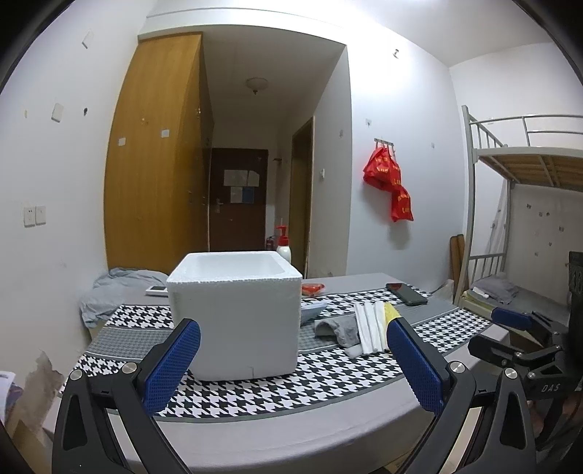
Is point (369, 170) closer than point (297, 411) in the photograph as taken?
No

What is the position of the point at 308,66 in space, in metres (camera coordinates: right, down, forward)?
(0.159, -2.016, 1.782)

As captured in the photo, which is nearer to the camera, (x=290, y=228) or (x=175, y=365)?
(x=175, y=365)

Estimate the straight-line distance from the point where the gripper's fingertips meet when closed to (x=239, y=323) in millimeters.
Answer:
168

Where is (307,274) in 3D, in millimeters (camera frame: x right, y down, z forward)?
(160, 229, 2553)

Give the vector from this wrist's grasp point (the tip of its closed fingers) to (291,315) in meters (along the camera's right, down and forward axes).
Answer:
(-0.002, 0.048, 0.162)

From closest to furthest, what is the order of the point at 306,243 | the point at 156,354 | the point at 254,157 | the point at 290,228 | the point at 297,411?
the point at 156,354 → the point at 297,411 → the point at 306,243 → the point at 290,228 → the point at 254,157

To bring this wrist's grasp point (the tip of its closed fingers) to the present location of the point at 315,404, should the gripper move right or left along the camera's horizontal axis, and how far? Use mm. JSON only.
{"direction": "right", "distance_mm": 30}

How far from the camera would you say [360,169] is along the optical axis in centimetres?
157.0

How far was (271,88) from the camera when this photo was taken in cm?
233.0

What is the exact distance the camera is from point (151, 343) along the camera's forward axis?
348 millimetres

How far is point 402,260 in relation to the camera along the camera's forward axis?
185.2cm

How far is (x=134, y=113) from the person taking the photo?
1102 millimetres

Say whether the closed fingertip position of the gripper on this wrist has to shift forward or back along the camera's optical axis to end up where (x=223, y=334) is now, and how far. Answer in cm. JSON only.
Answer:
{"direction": "forward", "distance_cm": 14.0}

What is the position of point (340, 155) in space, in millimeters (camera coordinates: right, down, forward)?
(389, -821, 1712)

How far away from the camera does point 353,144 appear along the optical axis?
4.973 feet

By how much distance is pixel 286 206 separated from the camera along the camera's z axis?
10.871 feet

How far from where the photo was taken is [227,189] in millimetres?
3829

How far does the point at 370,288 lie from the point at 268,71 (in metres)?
2.548

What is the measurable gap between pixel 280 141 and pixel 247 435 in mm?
4081

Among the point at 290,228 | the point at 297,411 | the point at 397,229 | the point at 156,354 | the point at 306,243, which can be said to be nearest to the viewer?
the point at 156,354

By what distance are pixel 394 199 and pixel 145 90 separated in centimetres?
217.8

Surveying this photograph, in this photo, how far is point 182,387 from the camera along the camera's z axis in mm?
257

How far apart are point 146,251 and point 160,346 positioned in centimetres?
162.4

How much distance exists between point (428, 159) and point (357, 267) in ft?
4.241

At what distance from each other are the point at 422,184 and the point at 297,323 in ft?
6.694

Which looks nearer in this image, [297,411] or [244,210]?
[297,411]
